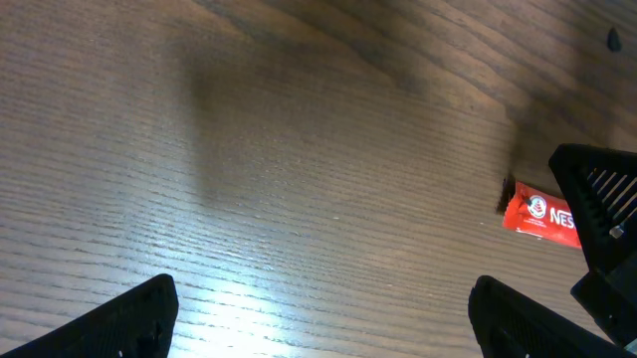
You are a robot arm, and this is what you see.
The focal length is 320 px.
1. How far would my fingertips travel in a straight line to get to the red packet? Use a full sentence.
Right now, the red packet is 194 millimeters from the gripper tips.
